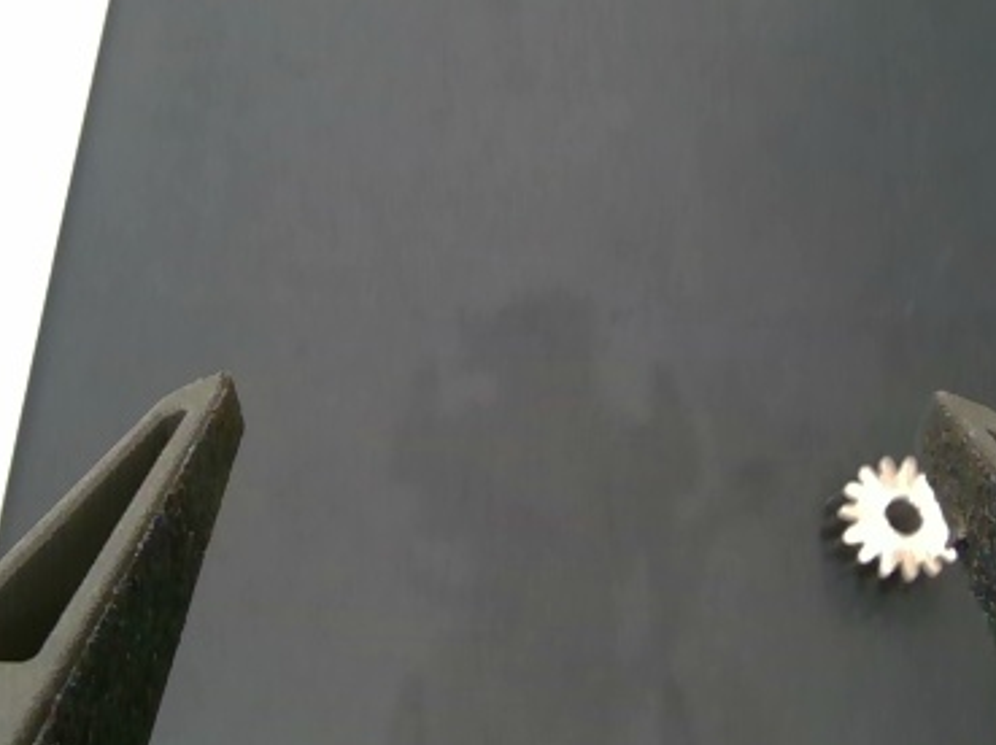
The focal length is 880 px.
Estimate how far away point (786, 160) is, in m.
0.43
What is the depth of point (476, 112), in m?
0.45
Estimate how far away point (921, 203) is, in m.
0.42
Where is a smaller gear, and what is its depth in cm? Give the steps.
Pixel: (894, 516)
Endpoints: (870, 469), (913, 580)
Size in pixels = sqrt((913 - 870)**2 + (580 - 469)**2) = 119 px
True size ~ 4.9 cm
Depth = focal length * true size / size in pixels = 880 * 4.9 / 119 = 36.2 cm
